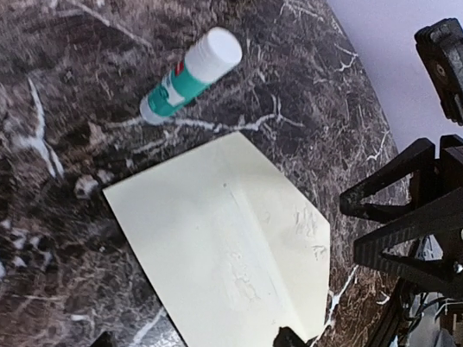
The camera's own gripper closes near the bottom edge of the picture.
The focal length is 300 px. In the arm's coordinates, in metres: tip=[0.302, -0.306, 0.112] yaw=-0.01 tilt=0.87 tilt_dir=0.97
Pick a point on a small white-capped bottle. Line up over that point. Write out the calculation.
Small white-capped bottle: pixel (216, 54)
Where the gripper would land: (111, 310)
Gap right in the image: about 0.019 m
Gap up in the image: about 0.131 m
Image right, in the arm's axes = (cos(yaw), sin(yaw)) = (cos(-0.01), sin(-0.01)) = (1.000, -0.010)
Image up, in the arm's axes = (-sin(yaw), cos(yaw)) = (0.010, 1.000)
Move = gap right * image right + gap up * image up = 0.019 * (1.000, -0.010) + 0.131 * (0.010, 1.000) = (0.020, 0.131) m
Target = tip + move = (0.302, -0.306) + (0.020, 0.131) = (0.322, -0.175) m
Length of the move = sqrt(0.020^2 + 0.131^2) = 0.133 m
Lined up already (within 0.02 m)? 0.133 >= 0.02, so no
